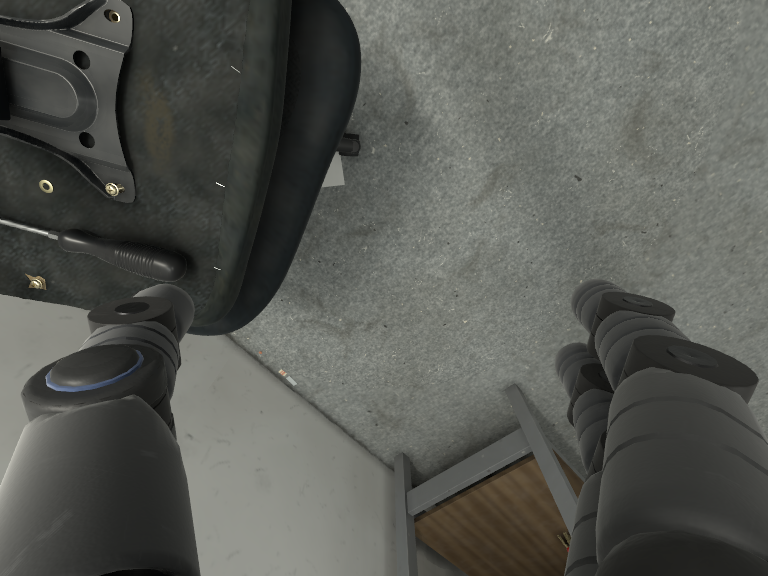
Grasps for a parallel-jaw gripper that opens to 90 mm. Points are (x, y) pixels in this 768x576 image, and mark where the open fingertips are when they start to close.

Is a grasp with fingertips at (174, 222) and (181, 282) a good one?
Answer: No

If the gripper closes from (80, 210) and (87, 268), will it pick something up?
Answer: No

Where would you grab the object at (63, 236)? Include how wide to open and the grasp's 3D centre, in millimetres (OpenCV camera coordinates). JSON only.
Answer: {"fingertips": [[141, 223], [149, 282]], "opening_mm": 71, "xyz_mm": [-269, -38, 398]}

